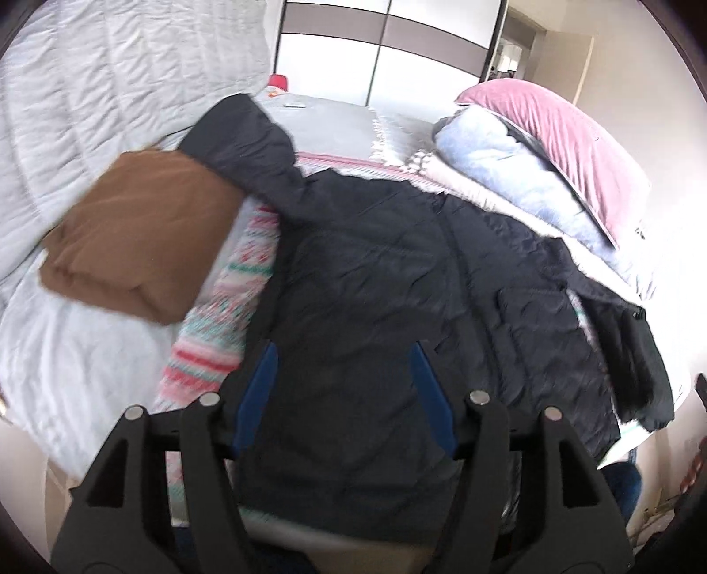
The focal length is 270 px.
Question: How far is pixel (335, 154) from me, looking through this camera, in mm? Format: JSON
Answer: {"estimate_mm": 687}

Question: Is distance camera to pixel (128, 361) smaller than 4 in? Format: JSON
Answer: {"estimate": false}

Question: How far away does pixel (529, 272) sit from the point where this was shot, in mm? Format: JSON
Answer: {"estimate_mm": 446}

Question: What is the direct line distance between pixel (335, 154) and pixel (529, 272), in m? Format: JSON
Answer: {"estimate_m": 0.565}

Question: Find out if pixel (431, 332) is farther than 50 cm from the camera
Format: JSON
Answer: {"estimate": false}

